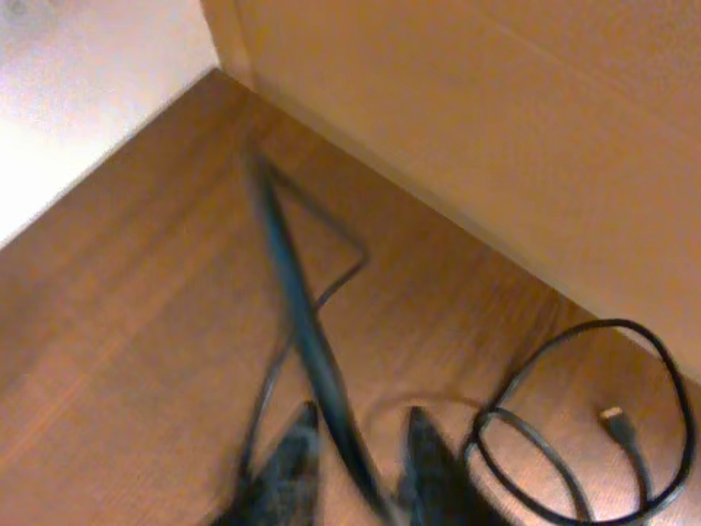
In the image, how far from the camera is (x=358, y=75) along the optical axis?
0.374m

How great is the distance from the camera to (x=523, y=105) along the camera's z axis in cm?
29.3

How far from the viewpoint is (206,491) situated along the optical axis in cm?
34.1

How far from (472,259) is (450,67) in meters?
0.168

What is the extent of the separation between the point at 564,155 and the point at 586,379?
186mm

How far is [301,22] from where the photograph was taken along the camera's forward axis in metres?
0.373

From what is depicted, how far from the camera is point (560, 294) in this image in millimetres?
403

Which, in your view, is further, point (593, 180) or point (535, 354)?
point (535, 354)

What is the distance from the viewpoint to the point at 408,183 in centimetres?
43.2

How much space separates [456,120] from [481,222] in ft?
0.339

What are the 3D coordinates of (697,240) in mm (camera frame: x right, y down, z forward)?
(212, -14, 279)

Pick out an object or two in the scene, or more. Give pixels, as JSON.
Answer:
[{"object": "thin black cord", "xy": [342, 282]}]

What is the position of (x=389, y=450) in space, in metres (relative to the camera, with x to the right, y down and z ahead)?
(0.029, 0.140, 0.352)

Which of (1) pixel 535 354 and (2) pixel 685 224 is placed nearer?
(2) pixel 685 224

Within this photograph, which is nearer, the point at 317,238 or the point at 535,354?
the point at 535,354

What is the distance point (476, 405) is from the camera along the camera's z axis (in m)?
0.365

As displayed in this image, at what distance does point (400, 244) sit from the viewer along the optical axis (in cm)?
41.8

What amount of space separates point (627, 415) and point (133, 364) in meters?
0.389
